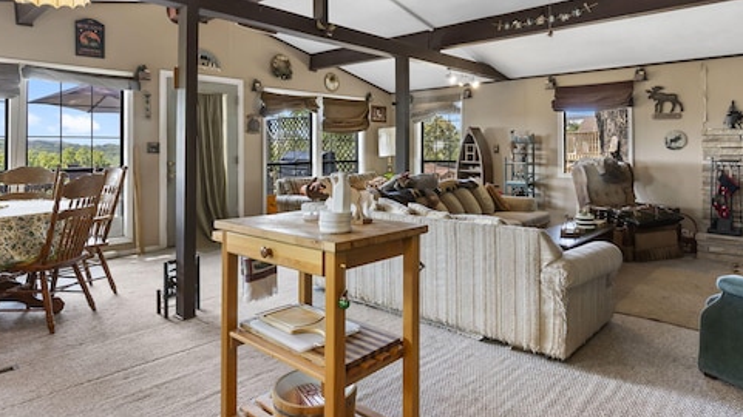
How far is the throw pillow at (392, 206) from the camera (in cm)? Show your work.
Edges: (374, 203), (410, 209)
Physical size ~ 25.7 cm
Size in pixels = sqrt((410 - 374)**2 + (209 - 203)**2) = 36 px
Focal length ~ 470 px
Distance from the camera = focal length * physical size / size in pixels = 470 * 25.7 / 36 = 335.5 cm
